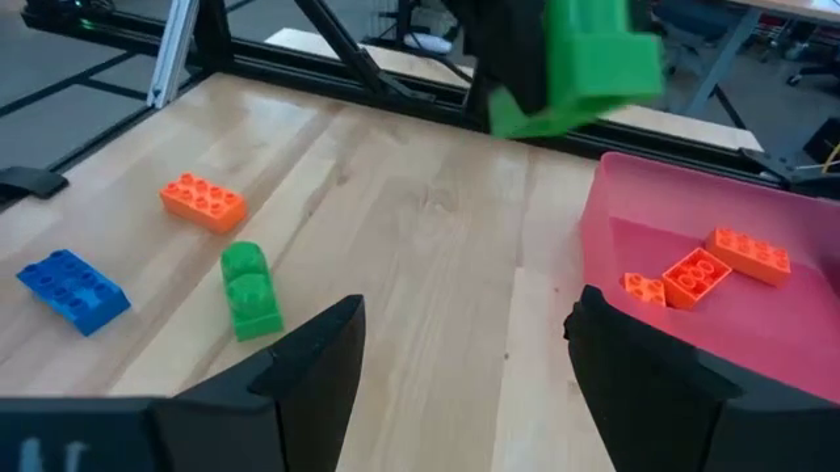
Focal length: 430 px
**will need to grip the orange block near (202, 202), how wide is it
Reply in plain English.**
The orange block near (202, 202) has a width of 3.5 cm.

**the orange block near (202, 202) vs the blue block near (74, 289), which is further away
Reply in plain English.**
Out of the orange block near (202, 202) and the blue block near (74, 289), the one further from the camera is the orange block.

**What is the longest measurement of the orange block near (202, 202)? Reply in plain English.**
The real-world length of the orange block near (202, 202) comes to approximately 6.9 cm.

